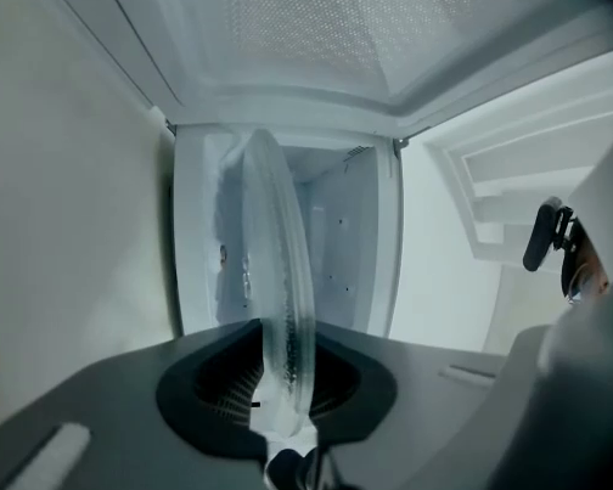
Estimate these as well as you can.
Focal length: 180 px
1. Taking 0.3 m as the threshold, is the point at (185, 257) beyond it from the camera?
no
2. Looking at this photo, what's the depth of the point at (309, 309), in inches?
~3.5 in
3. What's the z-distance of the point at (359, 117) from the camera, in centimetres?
~13.4 cm
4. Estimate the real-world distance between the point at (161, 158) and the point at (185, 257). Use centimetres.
~9.6 cm
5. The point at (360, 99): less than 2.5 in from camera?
no
